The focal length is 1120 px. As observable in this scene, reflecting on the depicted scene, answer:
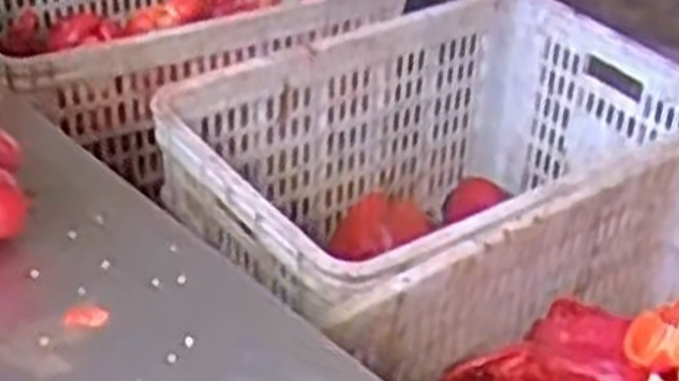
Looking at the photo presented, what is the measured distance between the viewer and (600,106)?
1320 millimetres

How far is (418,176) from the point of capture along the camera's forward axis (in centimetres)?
142.5

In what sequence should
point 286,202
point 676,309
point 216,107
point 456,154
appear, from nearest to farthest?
point 676,309, point 216,107, point 286,202, point 456,154

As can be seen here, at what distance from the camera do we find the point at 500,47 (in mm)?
1398

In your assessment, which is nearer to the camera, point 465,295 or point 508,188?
point 465,295

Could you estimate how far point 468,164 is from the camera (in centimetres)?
146.3

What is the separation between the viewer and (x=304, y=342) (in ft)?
2.232

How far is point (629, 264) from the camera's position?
3.739 feet

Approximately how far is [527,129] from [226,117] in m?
0.442

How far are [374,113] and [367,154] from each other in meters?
0.056

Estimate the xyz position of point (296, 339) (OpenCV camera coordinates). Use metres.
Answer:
(-0.026, 0.090, 0.681)

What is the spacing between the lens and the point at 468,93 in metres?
1.414

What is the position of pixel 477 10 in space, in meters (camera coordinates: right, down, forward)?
(0.170, -0.222, 1.378)

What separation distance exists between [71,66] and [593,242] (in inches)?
22.77

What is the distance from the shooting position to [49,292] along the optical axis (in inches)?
28.34

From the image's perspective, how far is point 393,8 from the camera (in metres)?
1.390

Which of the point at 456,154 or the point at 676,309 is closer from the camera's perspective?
the point at 676,309

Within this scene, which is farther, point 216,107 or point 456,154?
point 456,154

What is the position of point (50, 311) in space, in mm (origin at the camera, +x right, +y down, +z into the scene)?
(-180, 75, 705)

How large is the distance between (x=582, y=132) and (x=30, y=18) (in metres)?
0.742

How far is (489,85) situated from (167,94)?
0.456 meters

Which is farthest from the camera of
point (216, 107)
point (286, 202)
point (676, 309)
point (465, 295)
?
point (286, 202)

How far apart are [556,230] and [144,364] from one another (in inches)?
17.96
